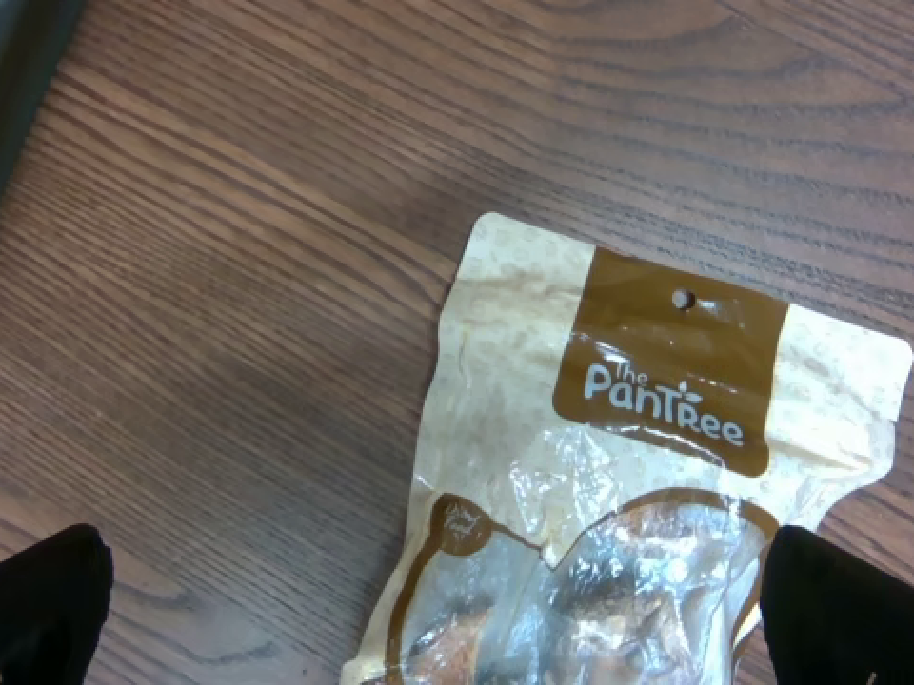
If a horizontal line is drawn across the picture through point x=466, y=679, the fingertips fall above it.
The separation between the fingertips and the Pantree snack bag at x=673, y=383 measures 0.14 meters.
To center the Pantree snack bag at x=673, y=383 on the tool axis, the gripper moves 0.08 meters to the right and 0.03 meters down.
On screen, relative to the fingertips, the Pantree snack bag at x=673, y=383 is higher.
